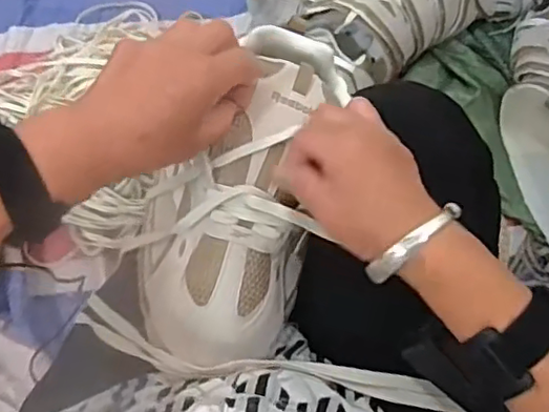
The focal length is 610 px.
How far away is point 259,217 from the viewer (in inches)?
16.89

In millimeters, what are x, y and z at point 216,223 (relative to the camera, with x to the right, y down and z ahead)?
(-39, 8, 433)

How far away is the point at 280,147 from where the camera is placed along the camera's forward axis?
42.8 cm

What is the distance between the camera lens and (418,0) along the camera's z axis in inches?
28.78

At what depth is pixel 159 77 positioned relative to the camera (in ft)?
1.157

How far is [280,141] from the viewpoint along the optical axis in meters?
0.424

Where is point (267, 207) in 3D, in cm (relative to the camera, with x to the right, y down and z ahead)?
(-0.4, -0.3, 41.9)

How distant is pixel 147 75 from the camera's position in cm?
35.4

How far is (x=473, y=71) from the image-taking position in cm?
82.8

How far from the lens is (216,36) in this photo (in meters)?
0.391

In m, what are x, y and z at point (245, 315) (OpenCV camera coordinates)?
(-0.018, 0.066, 0.418)

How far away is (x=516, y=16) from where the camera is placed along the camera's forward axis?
0.823 meters
